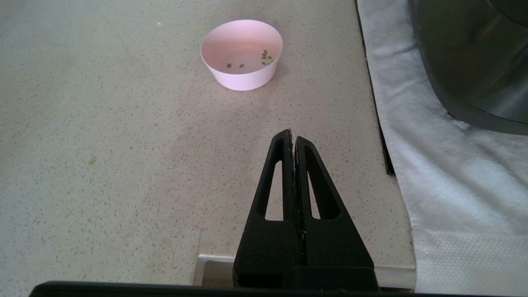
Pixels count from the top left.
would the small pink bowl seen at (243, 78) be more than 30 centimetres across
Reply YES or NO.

NO

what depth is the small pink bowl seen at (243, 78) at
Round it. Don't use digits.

thirty-eight centimetres

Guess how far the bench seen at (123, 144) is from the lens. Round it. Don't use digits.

thirty-eight centimetres

